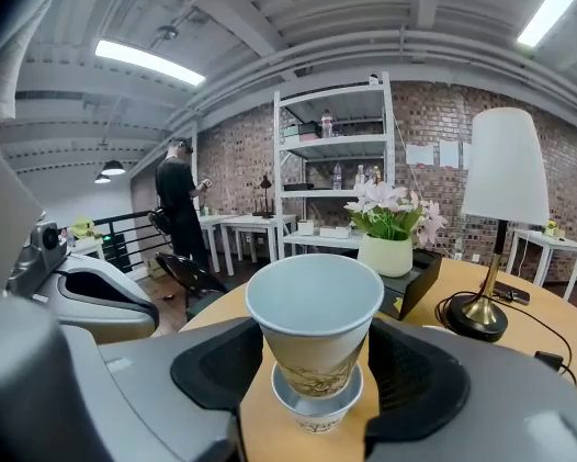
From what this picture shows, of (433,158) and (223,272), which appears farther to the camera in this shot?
(223,272)

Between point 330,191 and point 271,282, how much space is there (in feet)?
4.032

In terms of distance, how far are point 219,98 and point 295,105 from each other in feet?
4.973

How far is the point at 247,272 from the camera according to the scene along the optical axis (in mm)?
2190

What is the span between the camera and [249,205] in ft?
8.049

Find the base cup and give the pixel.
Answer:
[316, 407]

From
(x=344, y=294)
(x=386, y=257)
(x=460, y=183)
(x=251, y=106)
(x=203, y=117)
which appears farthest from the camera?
(x=203, y=117)

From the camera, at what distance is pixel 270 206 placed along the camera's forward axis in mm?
2265

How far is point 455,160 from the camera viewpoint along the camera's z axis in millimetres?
1091

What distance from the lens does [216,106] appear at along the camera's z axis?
2461mm

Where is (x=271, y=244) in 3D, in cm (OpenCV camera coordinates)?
(-17.3, 13.2, 168.4)

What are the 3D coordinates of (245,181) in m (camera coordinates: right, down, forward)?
(-0.645, -0.724, 2.411)

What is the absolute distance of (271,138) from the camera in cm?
207.3

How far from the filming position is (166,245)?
2.621 meters

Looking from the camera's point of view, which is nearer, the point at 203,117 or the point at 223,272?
the point at 223,272

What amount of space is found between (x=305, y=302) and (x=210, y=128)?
134.29 inches

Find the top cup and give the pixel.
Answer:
(316, 323)

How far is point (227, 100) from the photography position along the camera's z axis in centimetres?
228.7

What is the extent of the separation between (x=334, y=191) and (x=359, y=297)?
1227mm
